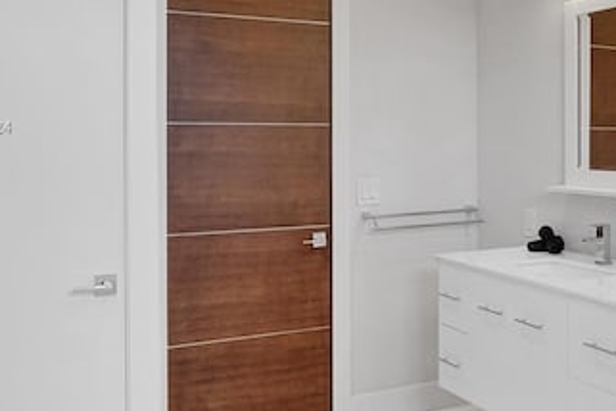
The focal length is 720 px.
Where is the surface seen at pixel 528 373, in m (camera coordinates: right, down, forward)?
(0.79, 0.59, 2.56)

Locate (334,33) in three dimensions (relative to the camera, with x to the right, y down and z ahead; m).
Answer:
(0.13, -0.81, 3.31)

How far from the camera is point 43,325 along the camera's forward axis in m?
2.21

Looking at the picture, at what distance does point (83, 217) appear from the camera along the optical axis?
7.29ft

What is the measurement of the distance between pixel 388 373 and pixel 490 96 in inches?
57.2

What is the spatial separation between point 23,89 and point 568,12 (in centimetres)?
214

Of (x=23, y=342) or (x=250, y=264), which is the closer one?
(x=23, y=342)

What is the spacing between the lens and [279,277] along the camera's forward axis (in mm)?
3317

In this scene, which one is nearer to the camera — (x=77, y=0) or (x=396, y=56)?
(x=77, y=0)

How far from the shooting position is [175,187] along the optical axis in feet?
10.2

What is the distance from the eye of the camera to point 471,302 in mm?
2891

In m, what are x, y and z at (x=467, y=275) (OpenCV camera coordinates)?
(0.65, 0.28, 2.91)

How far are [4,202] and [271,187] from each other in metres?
1.33

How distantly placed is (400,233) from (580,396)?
137cm

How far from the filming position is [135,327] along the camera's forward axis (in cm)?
229

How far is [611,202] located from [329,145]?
1.28m

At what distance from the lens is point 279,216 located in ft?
10.8

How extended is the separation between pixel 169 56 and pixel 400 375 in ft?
6.13

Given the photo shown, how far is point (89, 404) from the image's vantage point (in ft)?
7.48

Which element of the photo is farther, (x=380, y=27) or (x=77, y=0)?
(x=380, y=27)

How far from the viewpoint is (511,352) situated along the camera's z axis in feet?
8.70
